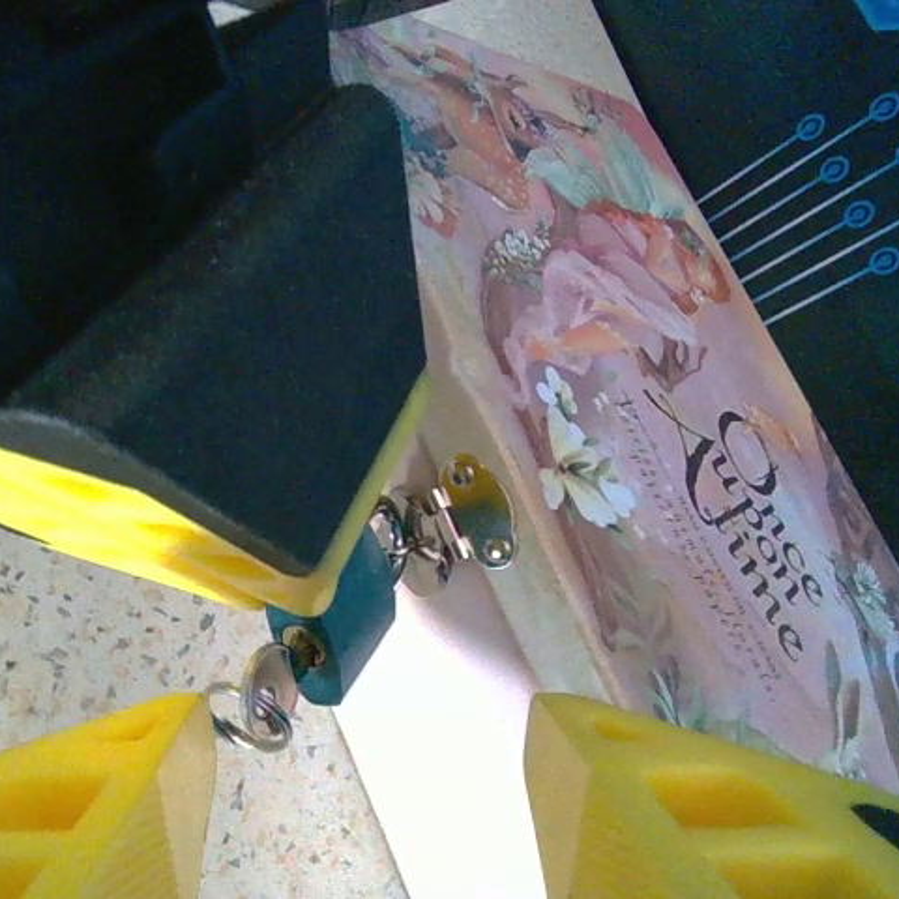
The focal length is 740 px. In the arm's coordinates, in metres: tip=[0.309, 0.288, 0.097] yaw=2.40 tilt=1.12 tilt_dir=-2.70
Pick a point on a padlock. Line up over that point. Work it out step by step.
Padlock: pixel (339, 628)
Where the gripper would land: (276, 751)
Offset right in the image ≈ 0.007 m
Offset up in the image ≈ 0.019 m
Image right, in the arm's axes = (cos(yaw), sin(yaw)) = (cos(2.40), sin(2.40)) = (-0.737, 0.675)
Image up, in the arm's axes = (-sin(yaw), cos(yaw)) = (-0.675, -0.737)
Move = offset right * image right + offset up * image up = 0.007 * (-0.737, 0.675) + 0.019 * (-0.675, -0.737) = (-0.018, -0.009) m
New position = tip + move = (0.309, 0.288) + (-0.018, -0.009) = (0.291, 0.279) m
Distance to move = sqrt((-0.018)^2 + (-0.009)^2) = 0.02012 m
Already lined up (within 0.02 m)? 0.02012 >= 0.02, so no
